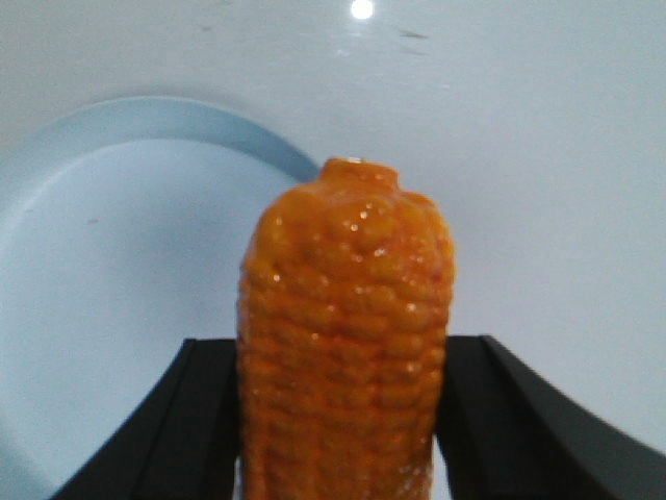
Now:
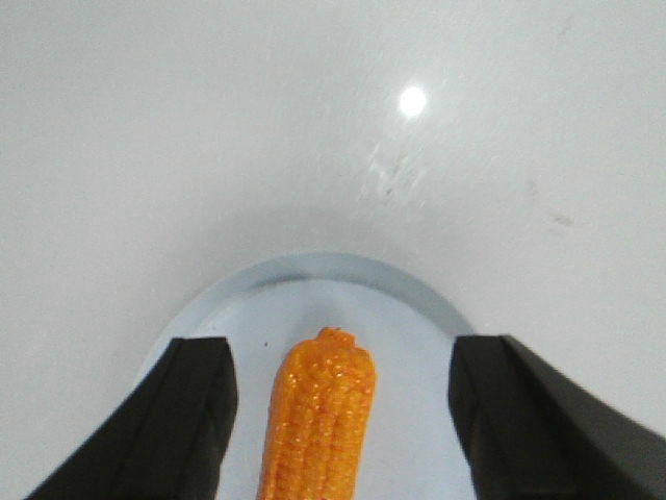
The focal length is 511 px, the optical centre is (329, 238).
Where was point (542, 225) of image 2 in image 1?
[386, 51]
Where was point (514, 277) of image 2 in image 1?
[359, 115]
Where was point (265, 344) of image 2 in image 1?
[81, 227]
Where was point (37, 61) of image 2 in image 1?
out of view
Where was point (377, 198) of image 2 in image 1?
[192, 43]
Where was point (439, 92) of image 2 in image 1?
out of view
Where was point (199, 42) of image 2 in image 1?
out of view
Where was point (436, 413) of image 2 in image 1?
hidden
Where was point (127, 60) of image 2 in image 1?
out of view
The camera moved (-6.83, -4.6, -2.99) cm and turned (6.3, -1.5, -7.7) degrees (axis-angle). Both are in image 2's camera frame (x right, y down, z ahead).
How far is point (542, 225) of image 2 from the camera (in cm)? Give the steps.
Match in image 1: (386, 51)
Lens distortion: small
Corrected for the turn = (386, 51) rotated by (-6.3, 1.5, 7.7) degrees = (418, 122)
Shift in x = 418 - 542 = -124 px
Pixels from centre = 418 - 329 = 89 px
Depth = (focal length * move right - pixels from centre * move ahead) / shift = (511 * (-6.83) - 89 * (-2.99)) / (-124) = (-3490.13 - (-266.11)) / (-124) = -3224.02 / (-124) = 26.0 cm
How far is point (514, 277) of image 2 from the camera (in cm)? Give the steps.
Match in image 1: (359, 115)
Lens distortion: small
Corrected for the turn = (359, 115) rotated by (-6.3, 1.5, 7.7) degrees = (384, 179)
Shift in x = 384 - 514 = -130 px
Pixels from centre = 384 - 329 = 55 px
Depth = (focal length * move right - pixels from centre * move ahead) / shift = (511 * (-6.83) - 55 * (-2.99)) / (-130) = (-3490.13 - (-164.45)) / (-130) = -3325.68 / (-130) = 25.6 cm
